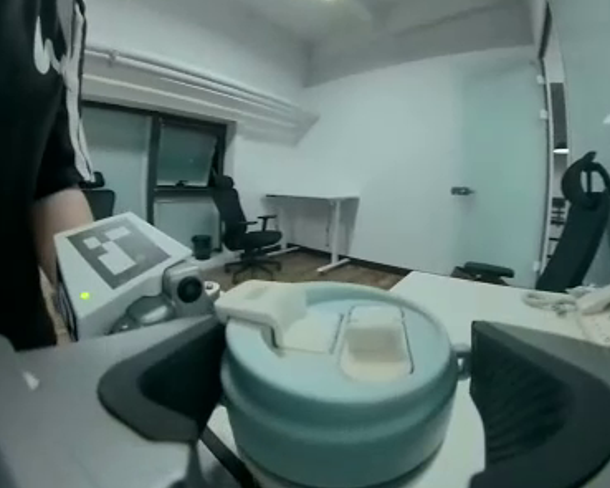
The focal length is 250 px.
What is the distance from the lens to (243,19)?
2352 millimetres

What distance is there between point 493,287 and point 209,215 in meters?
3.29

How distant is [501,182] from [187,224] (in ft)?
11.50

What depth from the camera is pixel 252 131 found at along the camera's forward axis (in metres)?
3.02

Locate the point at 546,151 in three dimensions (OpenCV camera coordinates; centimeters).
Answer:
(204.0, -71.9, 142.2)

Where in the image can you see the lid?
(341,354)

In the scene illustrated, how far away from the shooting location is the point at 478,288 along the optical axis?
20.37 inches

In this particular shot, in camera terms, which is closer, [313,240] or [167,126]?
[167,126]

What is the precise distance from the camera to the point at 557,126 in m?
1.33

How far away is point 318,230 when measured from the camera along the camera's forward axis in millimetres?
3374

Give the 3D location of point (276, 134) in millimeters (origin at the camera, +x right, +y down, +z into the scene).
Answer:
(-428, -1505, 3292)

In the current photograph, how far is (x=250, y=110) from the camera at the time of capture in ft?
9.23

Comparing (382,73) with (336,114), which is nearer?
(382,73)

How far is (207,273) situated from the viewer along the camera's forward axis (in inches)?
115.36

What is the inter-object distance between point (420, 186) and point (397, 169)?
326 millimetres

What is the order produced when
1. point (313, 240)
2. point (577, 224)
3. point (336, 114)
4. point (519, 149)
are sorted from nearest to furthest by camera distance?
1. point (577, 224)
2. point (519, 149)
3. point (336, 114)
4. point (313, 240)

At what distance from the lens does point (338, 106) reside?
9.510 feet

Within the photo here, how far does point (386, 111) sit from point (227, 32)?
2136 mm
